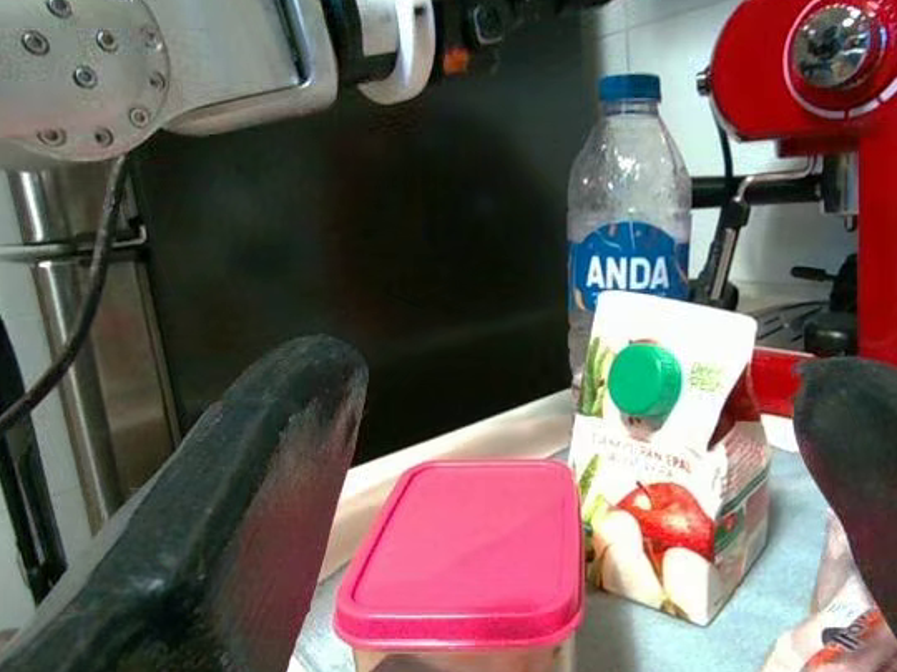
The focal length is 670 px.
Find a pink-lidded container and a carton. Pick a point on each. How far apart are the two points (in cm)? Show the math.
Pink-lidded container: pixel (464, 561), depth: about 19.2 cm
Carton: pixel (661, 478), depth: about 25.7 cm
Difference in the image plane: about 7.0 cm
Depth difference = 25.7 - 19.2 = 6.5 cm
Straight-line distance = sqrt(difference in the image plane^2 + depth difference^2) = sqrt(7.0^2 + 6.5^2) = 9.6 cm
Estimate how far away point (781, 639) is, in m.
0.213
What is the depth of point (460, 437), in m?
0.450
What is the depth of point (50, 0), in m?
0.165
